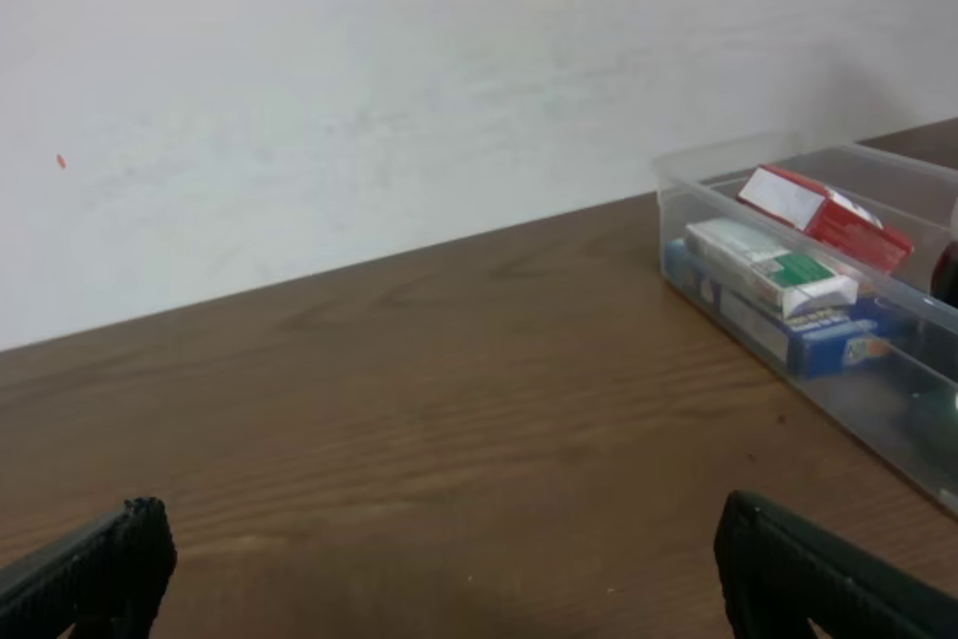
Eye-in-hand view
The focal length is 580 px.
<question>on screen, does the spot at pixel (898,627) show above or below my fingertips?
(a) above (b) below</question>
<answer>b</answer>
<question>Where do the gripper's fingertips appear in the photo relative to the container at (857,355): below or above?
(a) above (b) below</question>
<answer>b</answer>
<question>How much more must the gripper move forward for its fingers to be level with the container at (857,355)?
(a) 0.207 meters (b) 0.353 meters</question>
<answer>a</answer>
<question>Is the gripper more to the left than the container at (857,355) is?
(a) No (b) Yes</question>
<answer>b</answer>
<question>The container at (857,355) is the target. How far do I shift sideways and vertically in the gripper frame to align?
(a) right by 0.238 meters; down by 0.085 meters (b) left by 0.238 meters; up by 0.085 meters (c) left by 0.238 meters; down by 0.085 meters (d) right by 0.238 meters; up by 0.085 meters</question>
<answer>a</answer>
